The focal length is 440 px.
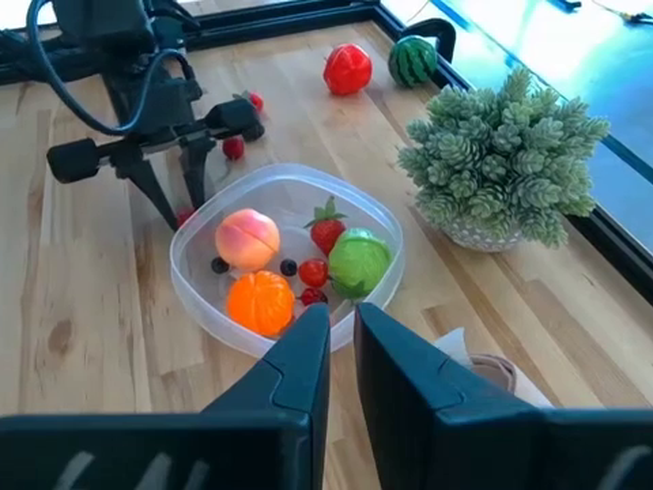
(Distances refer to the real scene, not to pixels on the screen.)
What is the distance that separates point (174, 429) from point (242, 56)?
751 millimetres

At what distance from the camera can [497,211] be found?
0.353 metres

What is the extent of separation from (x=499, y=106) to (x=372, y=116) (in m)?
0.259

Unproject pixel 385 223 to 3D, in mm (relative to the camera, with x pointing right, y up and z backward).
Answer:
(55, 20, -425)

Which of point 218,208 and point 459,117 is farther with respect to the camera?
point 218,208

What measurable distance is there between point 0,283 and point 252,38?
21.54 inches

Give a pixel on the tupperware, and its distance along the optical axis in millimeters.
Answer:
[286, 259], 421 millimeters

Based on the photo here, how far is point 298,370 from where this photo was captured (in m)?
0.070

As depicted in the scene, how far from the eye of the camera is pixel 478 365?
0.361 metres

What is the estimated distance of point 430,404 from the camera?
6.1 centimetres

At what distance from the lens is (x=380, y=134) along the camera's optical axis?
57.4 centimetres

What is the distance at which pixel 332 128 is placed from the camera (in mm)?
579

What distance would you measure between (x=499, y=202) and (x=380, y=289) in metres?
0.117

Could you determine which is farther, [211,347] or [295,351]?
[211,347]

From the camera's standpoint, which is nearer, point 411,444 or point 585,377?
point 411,444

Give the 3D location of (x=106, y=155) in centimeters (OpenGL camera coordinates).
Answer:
(-19.7, 8.0, -38.5)

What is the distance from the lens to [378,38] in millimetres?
756

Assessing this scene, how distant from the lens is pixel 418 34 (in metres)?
0.702
